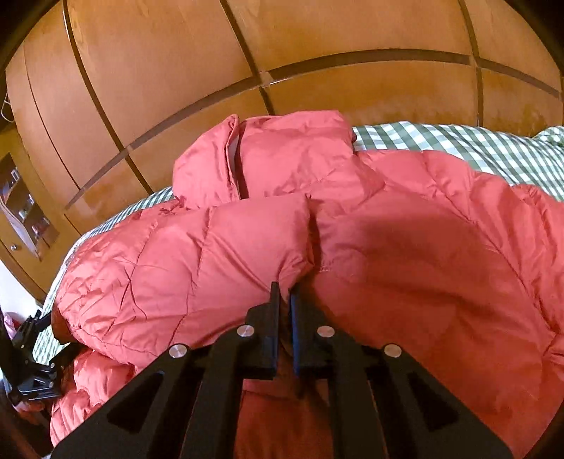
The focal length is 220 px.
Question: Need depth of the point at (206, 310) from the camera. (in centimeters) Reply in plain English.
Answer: It's about 14.0 cm away.

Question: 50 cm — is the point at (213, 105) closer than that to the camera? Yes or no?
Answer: Yes.

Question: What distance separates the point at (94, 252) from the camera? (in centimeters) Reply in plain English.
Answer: I'd say 25.3 cm.

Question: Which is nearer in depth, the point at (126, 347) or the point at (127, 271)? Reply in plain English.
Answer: The point at (126, 347) is nearer the lens.

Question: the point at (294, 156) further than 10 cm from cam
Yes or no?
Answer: Yes.

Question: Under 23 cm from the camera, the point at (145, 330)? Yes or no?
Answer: Yes.

